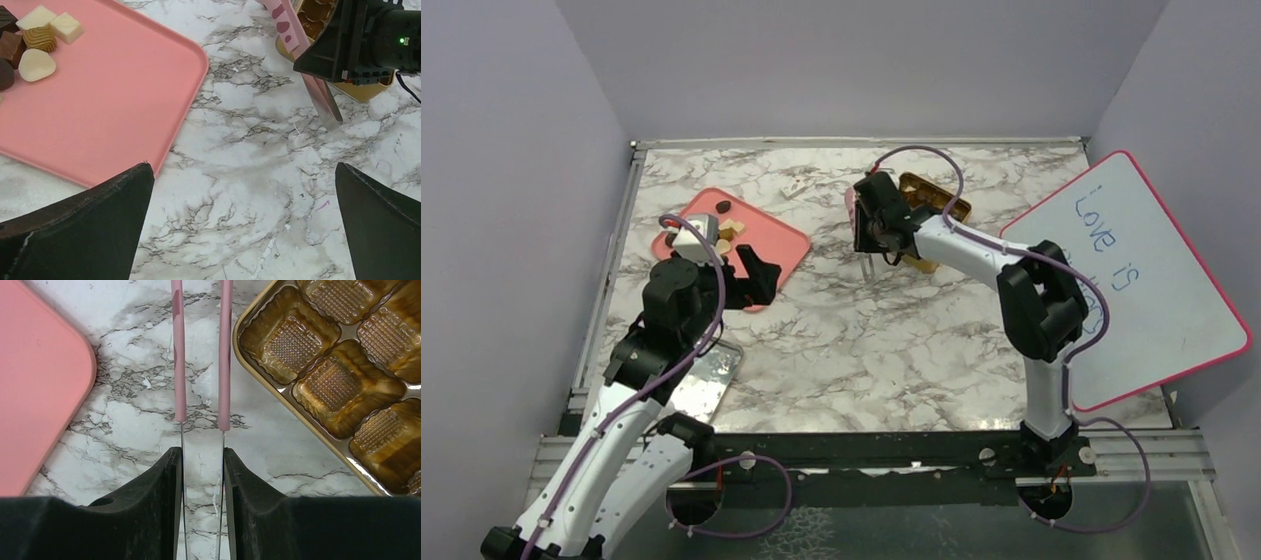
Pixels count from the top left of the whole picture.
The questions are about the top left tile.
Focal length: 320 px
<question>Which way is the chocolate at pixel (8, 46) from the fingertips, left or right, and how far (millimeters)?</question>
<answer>Probably 251 millimeters left.</answer>
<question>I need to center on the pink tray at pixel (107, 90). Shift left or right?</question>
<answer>The pink tray at pixel (107, 90)? left.</answer>
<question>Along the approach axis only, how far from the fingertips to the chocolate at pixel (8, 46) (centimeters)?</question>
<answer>Roughly 19.6 centimeters ahead of the tips.</answer>
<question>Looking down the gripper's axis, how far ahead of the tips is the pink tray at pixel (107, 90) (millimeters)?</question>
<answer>Still 189 millimeters.</answer>
